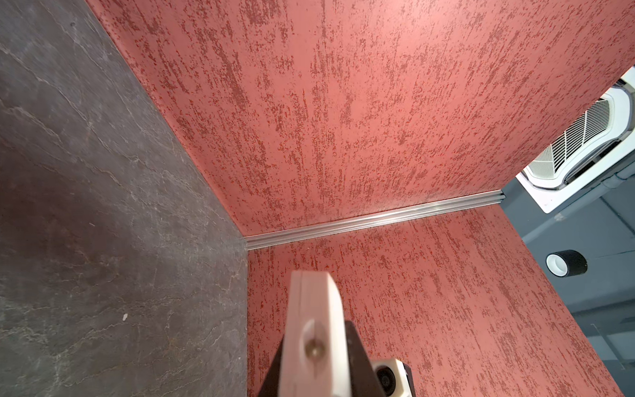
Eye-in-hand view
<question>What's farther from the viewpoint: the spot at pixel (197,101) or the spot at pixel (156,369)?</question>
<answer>spot at pixel (197,101)</answer>
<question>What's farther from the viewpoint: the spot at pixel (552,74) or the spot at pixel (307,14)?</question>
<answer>spot at pixel (552,74)</answer>
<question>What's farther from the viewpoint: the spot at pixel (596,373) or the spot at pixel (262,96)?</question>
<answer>spot at pixel (596,373)</answer>
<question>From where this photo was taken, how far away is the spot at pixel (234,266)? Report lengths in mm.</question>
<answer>626</answer>
